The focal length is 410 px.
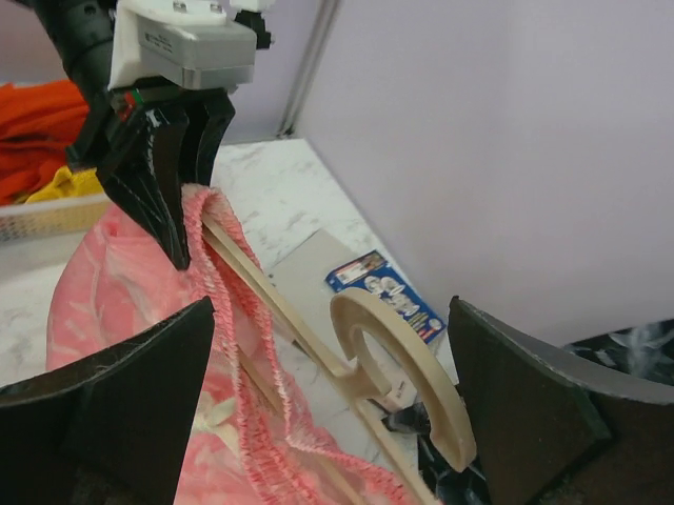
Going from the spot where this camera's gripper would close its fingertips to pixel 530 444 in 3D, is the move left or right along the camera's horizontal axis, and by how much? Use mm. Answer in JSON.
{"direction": "right", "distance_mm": 44}

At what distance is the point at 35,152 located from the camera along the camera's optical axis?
528mm

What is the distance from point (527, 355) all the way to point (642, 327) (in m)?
0.39

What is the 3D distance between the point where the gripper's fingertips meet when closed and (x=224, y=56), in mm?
125

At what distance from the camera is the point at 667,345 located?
1.245ft

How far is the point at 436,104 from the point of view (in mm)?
695

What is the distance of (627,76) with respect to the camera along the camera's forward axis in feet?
1.59

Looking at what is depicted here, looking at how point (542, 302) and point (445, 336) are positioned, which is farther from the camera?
point (445, 336)

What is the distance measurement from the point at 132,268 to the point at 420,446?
50.3 cm

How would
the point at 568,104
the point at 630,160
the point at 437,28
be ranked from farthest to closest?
the point at 437,28
the point at 568,104
the point at 630,160

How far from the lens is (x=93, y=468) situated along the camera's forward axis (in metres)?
0.07

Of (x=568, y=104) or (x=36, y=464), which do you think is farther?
(x=568, y=104)

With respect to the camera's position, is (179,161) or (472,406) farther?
(179,161)

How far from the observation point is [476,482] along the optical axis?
563 millimetres

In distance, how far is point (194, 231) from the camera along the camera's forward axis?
257mm

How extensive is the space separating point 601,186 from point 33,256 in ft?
2.58

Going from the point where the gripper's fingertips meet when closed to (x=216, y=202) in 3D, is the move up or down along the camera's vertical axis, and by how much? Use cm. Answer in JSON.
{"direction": "up", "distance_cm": 5.3}

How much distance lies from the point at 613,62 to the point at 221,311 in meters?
0.54

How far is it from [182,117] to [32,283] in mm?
483

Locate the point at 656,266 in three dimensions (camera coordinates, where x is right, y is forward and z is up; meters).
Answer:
(0.402, 0.509, -0.017)

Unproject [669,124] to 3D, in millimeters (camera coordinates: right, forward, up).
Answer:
(383, 467, 148)

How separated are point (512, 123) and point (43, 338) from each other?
707mm

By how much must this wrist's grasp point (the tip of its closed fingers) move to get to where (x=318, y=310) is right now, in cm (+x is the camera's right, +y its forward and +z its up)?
(-2.5, 52.2, -7.3)

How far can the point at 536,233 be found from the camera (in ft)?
2.03

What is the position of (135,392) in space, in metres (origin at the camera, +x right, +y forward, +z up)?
(-0.044, 0.091, -0.031)

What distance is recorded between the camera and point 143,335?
10.9 cm

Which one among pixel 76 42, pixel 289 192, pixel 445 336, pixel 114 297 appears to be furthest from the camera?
pixel 289 192
